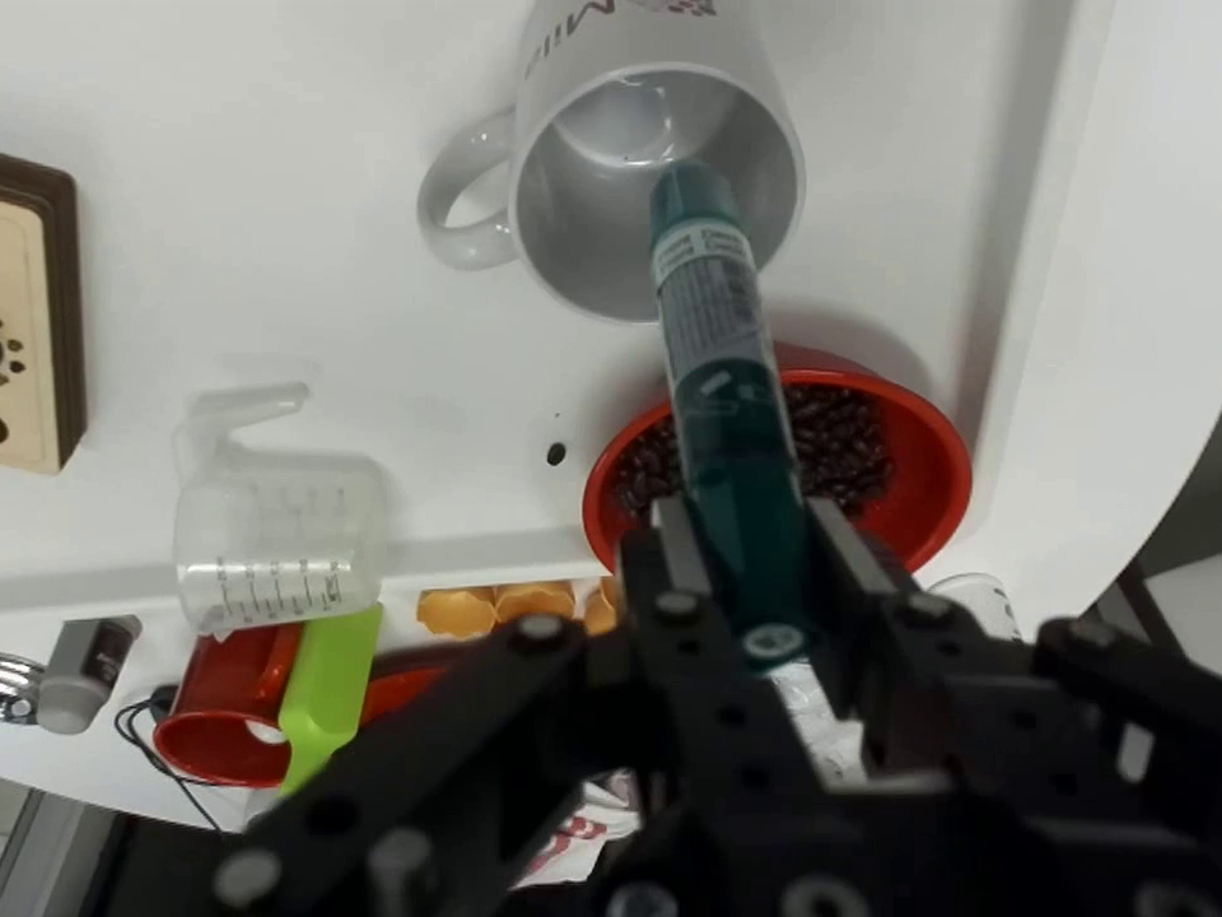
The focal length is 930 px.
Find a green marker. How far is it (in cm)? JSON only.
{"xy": [727, 395], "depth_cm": 17.0}
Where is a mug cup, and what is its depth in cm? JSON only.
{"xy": [582, 205], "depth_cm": 31.6}
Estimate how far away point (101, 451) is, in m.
0.473
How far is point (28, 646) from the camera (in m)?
0.611
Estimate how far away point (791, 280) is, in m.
0.393
